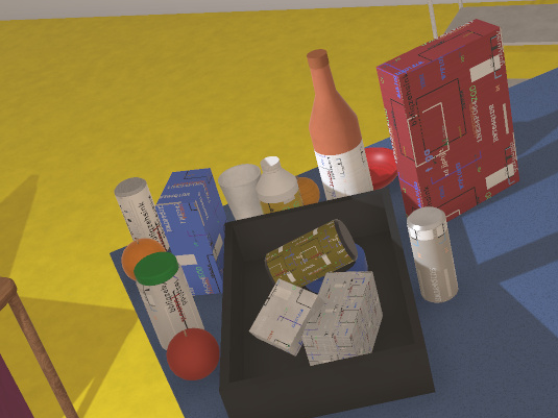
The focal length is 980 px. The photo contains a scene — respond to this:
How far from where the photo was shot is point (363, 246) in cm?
151.0

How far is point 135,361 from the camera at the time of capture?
2691 millimetres

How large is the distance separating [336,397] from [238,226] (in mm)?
389

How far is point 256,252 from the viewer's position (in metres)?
1.544

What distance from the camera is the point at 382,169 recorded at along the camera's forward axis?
1.681 metres

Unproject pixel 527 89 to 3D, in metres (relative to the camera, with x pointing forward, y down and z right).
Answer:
(1.807, -0.225, 0.465)

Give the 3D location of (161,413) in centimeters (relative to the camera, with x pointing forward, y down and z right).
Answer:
(249.1, 51.7, -29.7)

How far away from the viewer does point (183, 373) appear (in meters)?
1.319

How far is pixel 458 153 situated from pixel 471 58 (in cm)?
14.8

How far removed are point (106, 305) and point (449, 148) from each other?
1713 mm

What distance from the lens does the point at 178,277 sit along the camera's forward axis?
1354mm

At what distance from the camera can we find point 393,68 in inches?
54.55

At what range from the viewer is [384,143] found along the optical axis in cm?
176.5

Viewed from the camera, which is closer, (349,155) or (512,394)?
(512,394)

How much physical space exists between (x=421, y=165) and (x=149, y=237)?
1.522 feet

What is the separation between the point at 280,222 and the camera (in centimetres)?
151.4

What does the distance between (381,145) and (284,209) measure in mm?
314

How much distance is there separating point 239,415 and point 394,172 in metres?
0.553

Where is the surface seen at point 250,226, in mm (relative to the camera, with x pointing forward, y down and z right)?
(1517, 27, -43)
